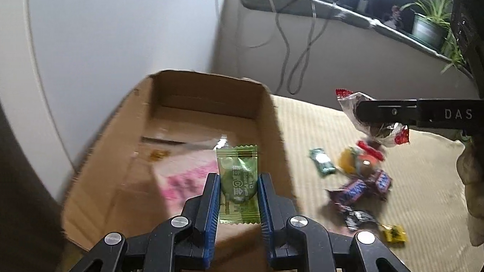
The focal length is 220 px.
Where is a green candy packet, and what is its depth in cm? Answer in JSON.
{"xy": [237, 180], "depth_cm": 11.9}
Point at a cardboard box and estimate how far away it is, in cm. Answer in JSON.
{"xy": [106, 164], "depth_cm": 18.0}
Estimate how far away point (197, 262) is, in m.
0.065
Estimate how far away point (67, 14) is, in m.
0.116
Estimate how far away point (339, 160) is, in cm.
28.9
